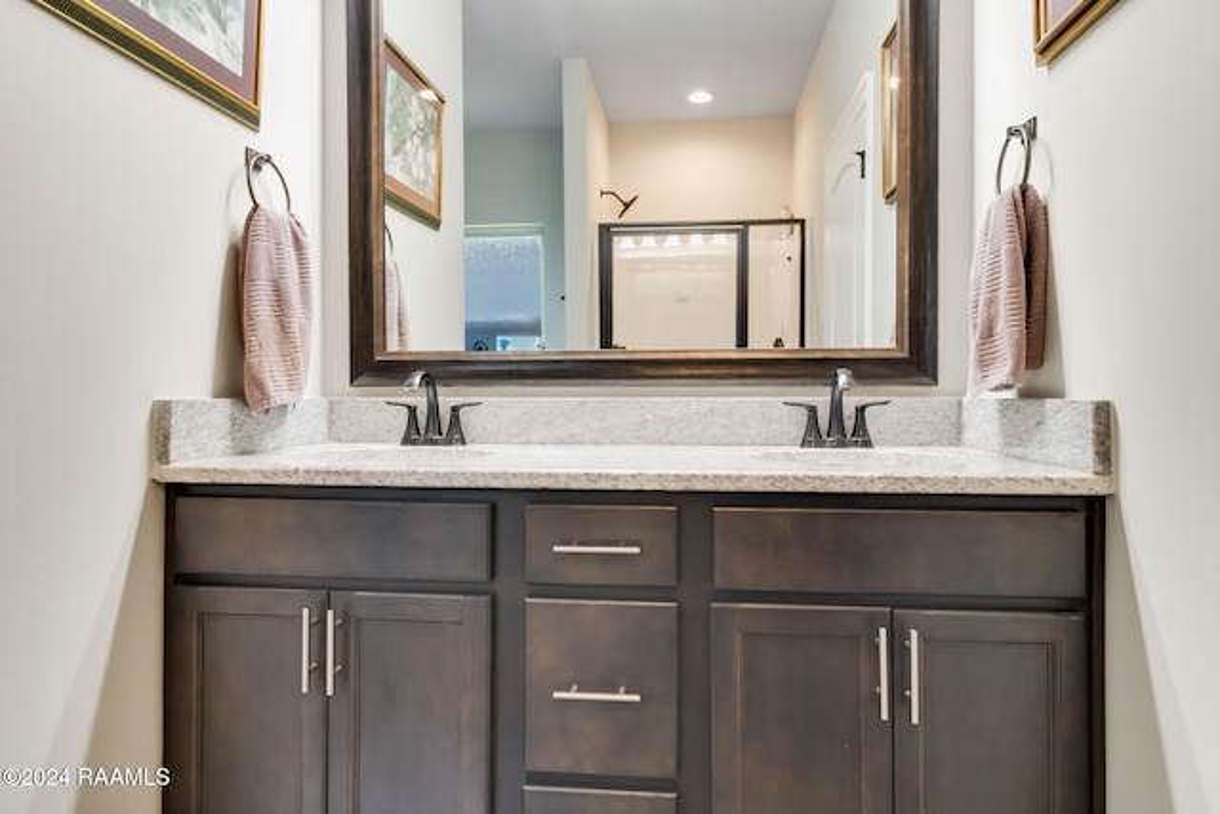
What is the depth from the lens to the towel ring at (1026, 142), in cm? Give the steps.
Edges: (1035, 116), (1021, 186)
True span across the view ≈ 13.7 cm
Span in pixels = √((1035 − 1021)² + (186 − 116)²) = 71 px
Focal length ≈ 670 px
Depth = focal length × true span ÷ span in pixels = 670 × 13.7 ÷ 71 = 129.3 cm
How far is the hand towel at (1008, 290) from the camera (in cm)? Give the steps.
Edges: (1013, 184), (1004, 391)
True span across the view ≈ 38.7 cm
Span in pixels = √((1013 − 1004)² + (391 − 184)²) = 207 px
Depth = focal length × true span ÷ span in pixels = 670 × 38.7 ÷ 207 = 125.3 cm
